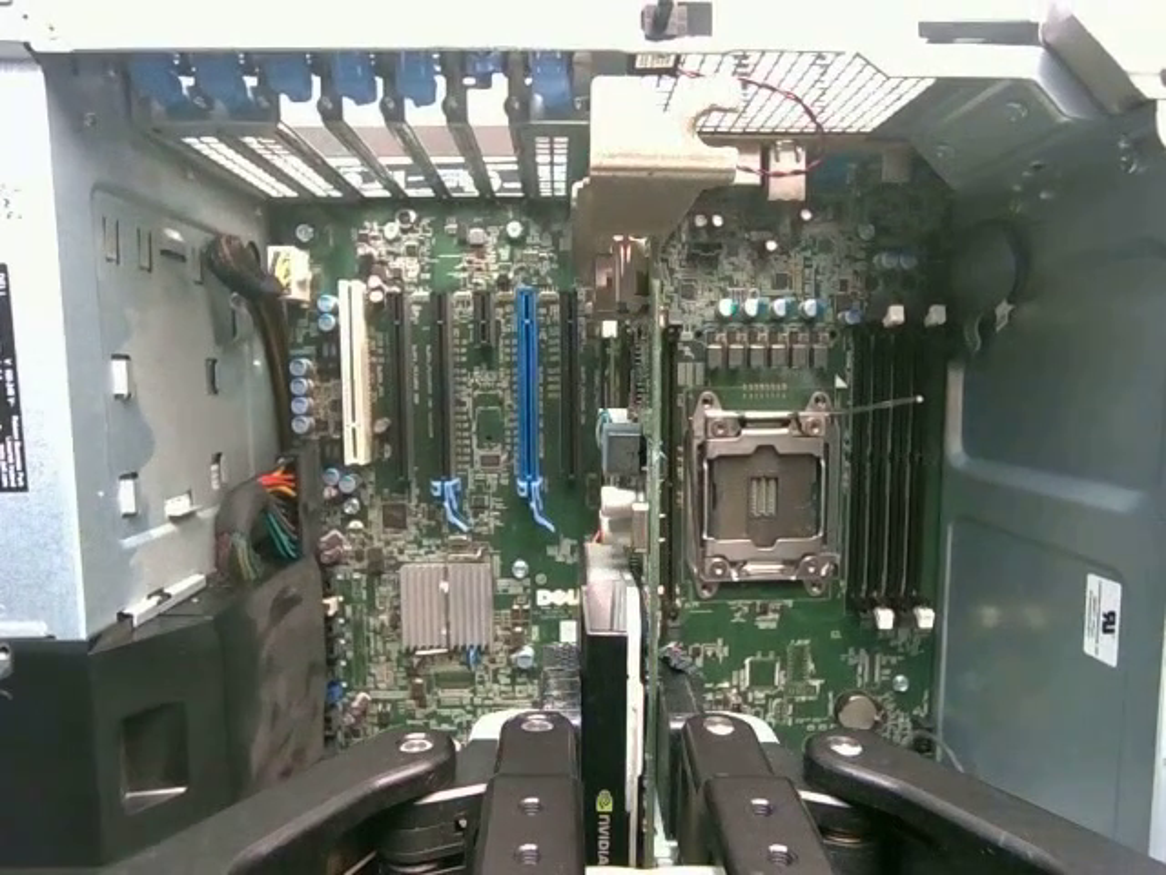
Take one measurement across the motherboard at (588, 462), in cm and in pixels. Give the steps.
Physical span ≈ 30.4 cm
Edges: (322, 476), (939, 445)
Span in pixels = sqrt((939 - 322)^2 + (476 - 445)^2) = 618 px
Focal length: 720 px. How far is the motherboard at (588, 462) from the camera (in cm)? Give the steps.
Depth = focal length * physical span / span in pixels = 720 * 30.4 / 618 = 35.4 cm
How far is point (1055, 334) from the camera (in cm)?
27.7
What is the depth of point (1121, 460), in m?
0.244
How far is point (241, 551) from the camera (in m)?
0.284
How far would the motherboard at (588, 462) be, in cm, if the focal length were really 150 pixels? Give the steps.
Depth = focal length * physical span / span in pixels = 150 * 30.4 / 618 = 7.4 cm
